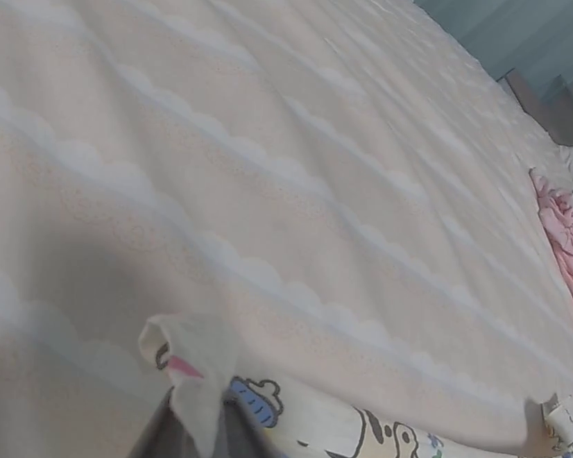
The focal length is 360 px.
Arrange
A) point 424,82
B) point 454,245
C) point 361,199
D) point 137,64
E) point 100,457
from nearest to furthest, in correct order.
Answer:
point 100,457
point 137,64
point 361,199
point 454,245
point 424,82

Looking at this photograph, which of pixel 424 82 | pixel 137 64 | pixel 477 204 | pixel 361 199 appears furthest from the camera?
pixel 424 82

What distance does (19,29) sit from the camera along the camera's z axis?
152mm

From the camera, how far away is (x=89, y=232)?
0.14 m

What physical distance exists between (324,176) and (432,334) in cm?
14.4

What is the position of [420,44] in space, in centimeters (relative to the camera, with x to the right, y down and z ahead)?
(26.2, -33.6, 62.1)

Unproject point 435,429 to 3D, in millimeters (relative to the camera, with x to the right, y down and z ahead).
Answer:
(106, 136, 230)

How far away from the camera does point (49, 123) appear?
146 millimetres

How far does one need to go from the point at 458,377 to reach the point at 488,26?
52.23 inches

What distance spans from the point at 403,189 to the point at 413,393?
171mm

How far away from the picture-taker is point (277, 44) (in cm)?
30.3

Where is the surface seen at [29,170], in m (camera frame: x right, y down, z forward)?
(-0.114, -0.025, 0.133)

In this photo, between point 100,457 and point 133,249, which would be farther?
point 133,249

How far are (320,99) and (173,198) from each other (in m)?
0.18

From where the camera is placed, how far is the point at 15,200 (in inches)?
4.91

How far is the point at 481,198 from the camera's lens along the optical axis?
446 mm

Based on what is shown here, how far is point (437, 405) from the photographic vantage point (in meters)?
0.24

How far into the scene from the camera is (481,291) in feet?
1.14

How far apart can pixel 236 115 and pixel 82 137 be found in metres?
0.10

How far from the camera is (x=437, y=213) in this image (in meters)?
0.34

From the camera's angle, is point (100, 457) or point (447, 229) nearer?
point (100, 457)

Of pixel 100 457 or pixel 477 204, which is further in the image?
pixel 477 204

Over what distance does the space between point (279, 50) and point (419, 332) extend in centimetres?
25.7
